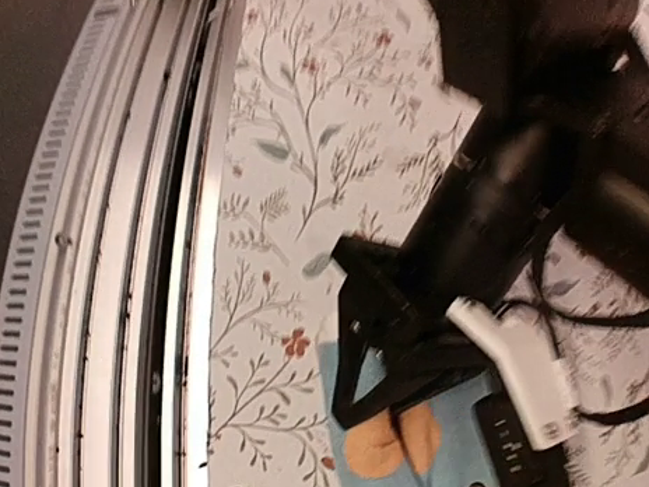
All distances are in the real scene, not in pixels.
Query: Let me check the distance from the point at [456, 465] to the point at [81, 156].
Result: 36.4 cm
Query: depth of the point at [63, 185]
Result: 34.8 cm
Query: How far do you reckon the point at [66, 42] is from the point at [578, 84]?
Result: 47.4 cm
Query: Please estimate how far the point at [63, 185] lies from the point at [203, 237].
Result: 13.4 cm
Query: Camera-to-point at [203, 237] range?
Result: 33.2 cm
Query: Let me know the depth of the point at [81, 156].
Result: 35.9 cm
Query: Is the distance from the camera to the point at [456, 465] smaller than the distance from the camera to the point at [101, 67]? (Y/N)
Result: Y
Query: Report the depth value at the point at [578, 84].
Result: 15.1 cm
